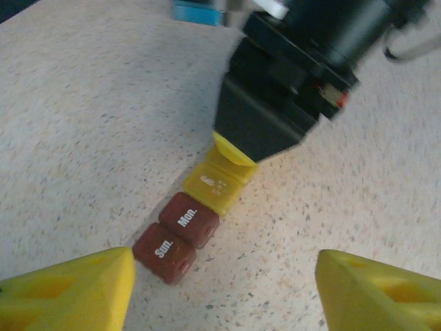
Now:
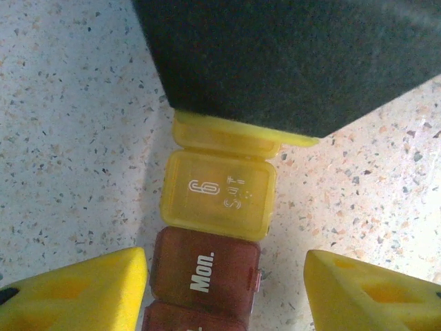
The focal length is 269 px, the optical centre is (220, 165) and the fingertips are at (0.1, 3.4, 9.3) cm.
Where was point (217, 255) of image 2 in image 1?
[198, 212]
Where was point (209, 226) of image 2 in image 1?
[201, 198]
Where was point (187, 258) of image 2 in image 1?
[183, 208]
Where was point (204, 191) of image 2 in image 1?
[206, 182]
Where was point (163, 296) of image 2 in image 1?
[163, 221]
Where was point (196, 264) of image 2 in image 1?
[186, 212]
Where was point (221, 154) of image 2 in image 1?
[221, 170]
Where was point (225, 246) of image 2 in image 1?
[203, 209]
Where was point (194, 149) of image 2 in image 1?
[210, 165]
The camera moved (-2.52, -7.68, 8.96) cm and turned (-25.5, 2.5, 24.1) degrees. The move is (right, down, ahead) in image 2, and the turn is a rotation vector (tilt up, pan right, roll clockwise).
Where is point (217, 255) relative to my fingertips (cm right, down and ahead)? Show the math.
In image 1: (198, 212)
Lens distortion: small
With the camera's turn undone = (198, 212) rotated by (25.5, -2.5, -24.1) degrees = (182, 101)
Parallax in y = 101 - 255 = -154 px
Pixels from centre = 101 - 165 = -64 px
Depth = (focal length * move down - pixels from centre * move ahead) / parallax = (269 * (-7.68) - (-64) * 8.96) / (-154) = (-2065.92 - (-573.44)) / (-154) = -1492.48 / (-154) = 9.7 cm
Right of the camera = (x - centre x) * depth / focal length = (217 - 220) * 9.7 / 269 = -0.1 cm
Down from the camera = (y - centre y) * depth / focal length = (255 - 165) * 9.7 / 269 = 3.2 cm
Offset = (right, down, depth) - fingertips = (-0.1, 3.2, 9.7) - (0.1, 3.4, 9.3) = (-0.2, -0.2, 0.4) cm
Is that point where the fingertips would close? yes
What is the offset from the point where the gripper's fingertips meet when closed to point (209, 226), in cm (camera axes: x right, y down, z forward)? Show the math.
In image 1: (201, 198)
Lens distortion: small
With the camera's turn undone = (201, 198) rotated by (25.5, -2.5, -24.1) degrees = (178, 87)
Parallax in y = 87 - 226 = -139 px
Pixels from centre = 87 - 165 = -78 px
Depth = (focal length * move down - pixels from centre * move ahead) / parallax = (269 * (-7.68) - (-78) * 8.96) / (-139) = (-2065.92 - (-698.88)) / (-139) = -1367.04 / (-139) = 9.8 cm
Right of the camera = (x - centre x) * depth / focal length = (209 - 220) * 9.8 / 269 = -0.4 cm
Down from the camera = (y - centre y) * depth / focal length = (226 - 165) * 9.8 / 269 = 2.2 cm
Offset = (right, down, depth) - fingertips = (-0.4, 2.2, 9.8) - (0.1, 3.4, 9.3) = (-0.5, -1.2, 0.5) cm
Is that point where the fingertips would close? maybe
